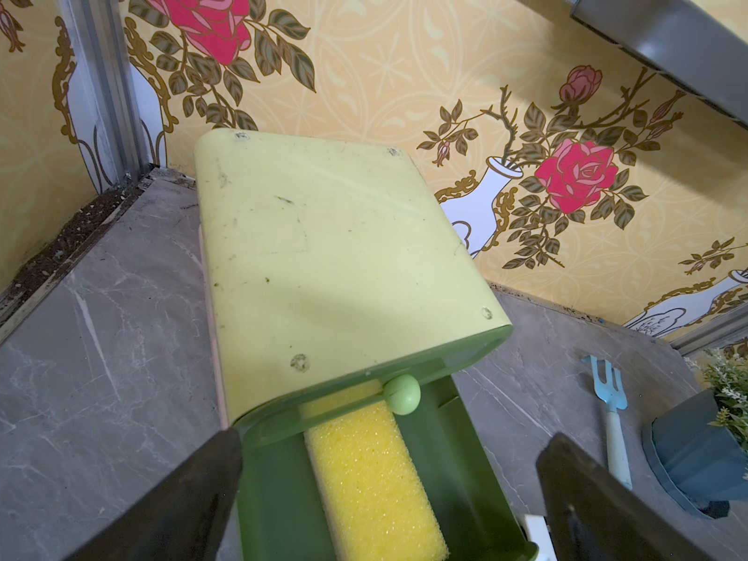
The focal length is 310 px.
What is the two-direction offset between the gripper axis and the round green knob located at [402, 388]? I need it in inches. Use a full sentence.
To center the round green knob located at [402, 388] on the tool axis, the gripper moves 0.5 in to the right and 2.7 in down.
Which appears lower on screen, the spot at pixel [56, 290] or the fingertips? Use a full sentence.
In the picture, the fingertips appear lower than the spot at pixel [56, 290].
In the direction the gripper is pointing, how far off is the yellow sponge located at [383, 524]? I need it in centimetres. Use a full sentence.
Ignoring sideways offset, the yellow sponge located at [383, 524] is ahead of the fingertips along the approach axis by 6.6 cm.
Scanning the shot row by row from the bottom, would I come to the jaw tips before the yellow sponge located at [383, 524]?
No.
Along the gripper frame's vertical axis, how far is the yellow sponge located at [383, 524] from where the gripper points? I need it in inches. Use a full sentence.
In the gripper's own frame, the vertical correction needed to align with the yellow sponge located at [383, 524] is 6.8 in down.
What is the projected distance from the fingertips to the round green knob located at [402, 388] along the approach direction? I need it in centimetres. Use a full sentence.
The forward distance from the fingertips along the tool axis to the round green knob located at [402, 388] is 8.9 cm.
